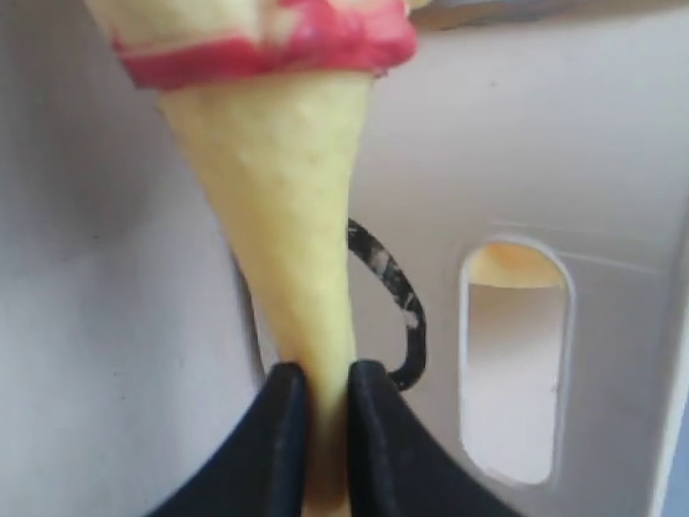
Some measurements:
<question>Depth reading at the point at (521, 145)?</question>
<answer>Approximately 0.159 metres</answer>
<question>Depth reading at the point at (167, 19)?</question>
<answer>Approximately 0.074 metres</answer>
<question>Depth reading at the point at (232, 420)?</question>
<answer>Approximately 0.258 metres</answer>
<question>Depth reading at the point at (165, 278)?</question>
<answer>Approximately 0.211 metres</answer>
